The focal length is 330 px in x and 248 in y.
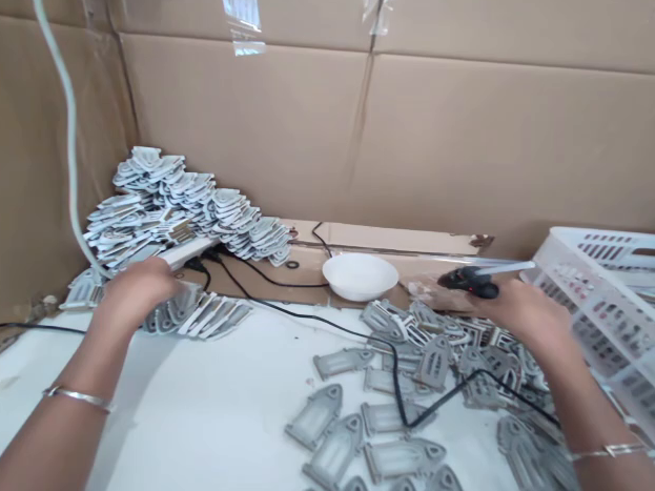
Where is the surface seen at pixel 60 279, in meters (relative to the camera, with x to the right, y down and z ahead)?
(-0.369, 0.061, 0.460)

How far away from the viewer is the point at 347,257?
22.12 inches

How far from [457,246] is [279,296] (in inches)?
16.31

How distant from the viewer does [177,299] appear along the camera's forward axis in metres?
0.455

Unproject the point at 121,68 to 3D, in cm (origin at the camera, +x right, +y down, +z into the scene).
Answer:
(-29.4, -33.3, 41.1)

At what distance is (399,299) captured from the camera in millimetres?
554

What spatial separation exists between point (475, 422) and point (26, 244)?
1.917 ft

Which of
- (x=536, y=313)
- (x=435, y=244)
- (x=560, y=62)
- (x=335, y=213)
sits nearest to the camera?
(x=536, y=313)

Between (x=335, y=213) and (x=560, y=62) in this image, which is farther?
(x=335, y=213)

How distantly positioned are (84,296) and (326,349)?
13.49 inches

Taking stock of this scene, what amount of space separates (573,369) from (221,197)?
0.490m

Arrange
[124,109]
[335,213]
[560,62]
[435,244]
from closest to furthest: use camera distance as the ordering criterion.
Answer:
[560,62], [124,109], [335,213], [435,244]

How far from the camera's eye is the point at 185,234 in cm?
52.2

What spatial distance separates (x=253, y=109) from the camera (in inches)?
17.95

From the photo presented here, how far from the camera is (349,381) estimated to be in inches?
16.70

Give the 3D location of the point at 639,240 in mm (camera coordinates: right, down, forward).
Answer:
(520, -14, 576)

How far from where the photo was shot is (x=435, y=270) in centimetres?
63.5

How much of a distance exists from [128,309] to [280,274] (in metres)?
0.286

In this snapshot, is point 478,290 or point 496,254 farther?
point 496,254

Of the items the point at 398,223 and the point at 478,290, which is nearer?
the point at 478,290

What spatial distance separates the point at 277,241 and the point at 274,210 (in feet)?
0.252

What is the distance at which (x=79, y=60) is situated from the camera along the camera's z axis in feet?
1.136

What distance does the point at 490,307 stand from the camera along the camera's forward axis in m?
0.403
